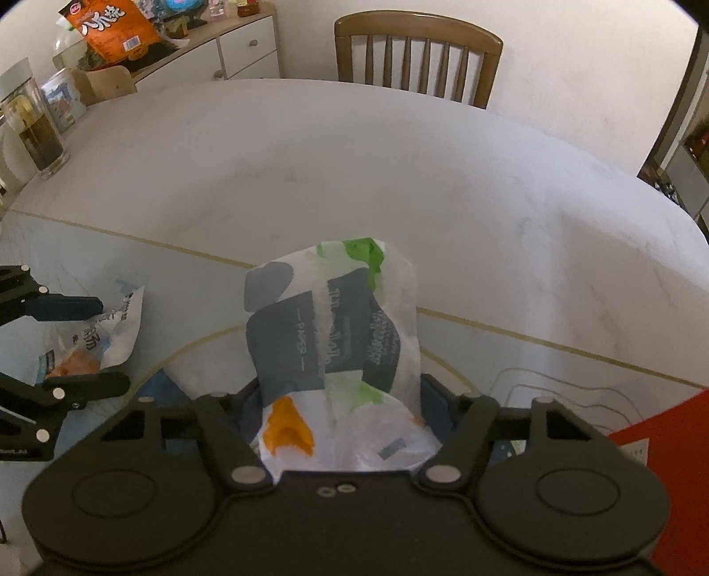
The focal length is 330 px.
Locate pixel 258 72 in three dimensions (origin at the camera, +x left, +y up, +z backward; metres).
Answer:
(0.276, 0.708, -0.810)

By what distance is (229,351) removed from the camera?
176 millimetres

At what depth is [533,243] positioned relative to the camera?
0.214 metres

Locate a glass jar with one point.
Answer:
[37, 133]

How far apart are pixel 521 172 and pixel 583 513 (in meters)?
0.299

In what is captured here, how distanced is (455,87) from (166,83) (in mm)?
783

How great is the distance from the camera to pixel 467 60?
0.703 meters

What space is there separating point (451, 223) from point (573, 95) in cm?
93.7

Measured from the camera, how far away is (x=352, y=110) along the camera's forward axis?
12.26 inches

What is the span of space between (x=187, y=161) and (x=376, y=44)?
2.580 feet

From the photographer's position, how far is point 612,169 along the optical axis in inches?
10.97

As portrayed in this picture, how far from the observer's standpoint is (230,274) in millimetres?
203

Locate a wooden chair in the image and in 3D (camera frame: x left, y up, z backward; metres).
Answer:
[419,26], at (-0.195, 0.736, -0.635)

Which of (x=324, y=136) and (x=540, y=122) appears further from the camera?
(x=540, y=122)

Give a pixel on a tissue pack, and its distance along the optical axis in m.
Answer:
[337, 349], 0.113 m

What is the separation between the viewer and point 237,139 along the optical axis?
0.289m

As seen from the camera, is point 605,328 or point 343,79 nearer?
point 605,328

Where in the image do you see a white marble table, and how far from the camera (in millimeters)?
[354, 177], 250 millimeters

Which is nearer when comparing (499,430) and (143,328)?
(499,430)

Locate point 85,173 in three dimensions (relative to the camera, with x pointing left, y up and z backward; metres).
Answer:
(0.333, 0.162, -0.294)

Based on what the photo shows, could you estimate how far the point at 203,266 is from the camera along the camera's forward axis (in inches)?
8.16
